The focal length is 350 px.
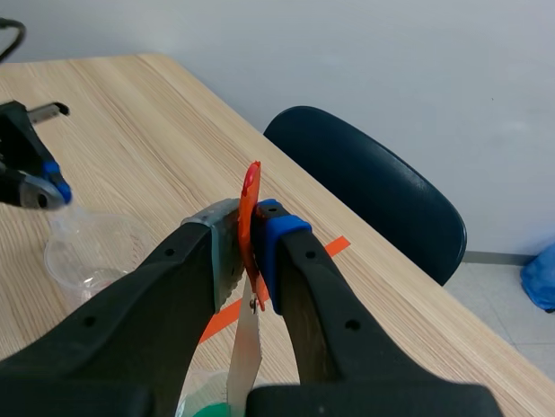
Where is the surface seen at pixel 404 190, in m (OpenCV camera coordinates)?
(0.218, -0.032, 0.599)

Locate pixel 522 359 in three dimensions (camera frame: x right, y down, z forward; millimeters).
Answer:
(335, 206, 471)

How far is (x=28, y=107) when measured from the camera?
58.9 cm

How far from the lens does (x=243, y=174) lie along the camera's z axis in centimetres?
60.3

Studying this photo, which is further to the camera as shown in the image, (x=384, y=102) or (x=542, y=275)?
(x=542, y=275)

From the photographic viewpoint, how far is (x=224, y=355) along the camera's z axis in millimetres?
381

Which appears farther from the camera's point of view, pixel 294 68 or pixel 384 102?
pixel 384 102

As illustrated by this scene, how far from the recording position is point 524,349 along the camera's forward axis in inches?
55.74

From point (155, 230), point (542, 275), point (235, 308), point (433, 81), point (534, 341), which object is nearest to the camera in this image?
point (235, 308)

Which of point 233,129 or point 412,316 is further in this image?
point 233,129

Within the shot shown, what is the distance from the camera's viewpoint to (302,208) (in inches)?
22.79

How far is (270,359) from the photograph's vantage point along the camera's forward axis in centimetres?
39.1

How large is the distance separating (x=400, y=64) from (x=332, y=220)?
57.5 cm

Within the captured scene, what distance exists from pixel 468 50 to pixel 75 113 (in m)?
0.94

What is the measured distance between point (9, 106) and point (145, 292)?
0.29 metres

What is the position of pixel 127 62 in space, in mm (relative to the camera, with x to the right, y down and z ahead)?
(-331, -324, 775)

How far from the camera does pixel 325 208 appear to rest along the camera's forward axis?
1.952 ft

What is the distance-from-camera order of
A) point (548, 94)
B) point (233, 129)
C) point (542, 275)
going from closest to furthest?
point (233, 129), point (548, 94), point (542, 275)

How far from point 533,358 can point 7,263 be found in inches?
69.35

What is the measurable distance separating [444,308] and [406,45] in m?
0.68

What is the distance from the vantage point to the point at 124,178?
529 mm

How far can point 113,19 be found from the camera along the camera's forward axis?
773mm

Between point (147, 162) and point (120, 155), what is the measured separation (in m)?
0.04
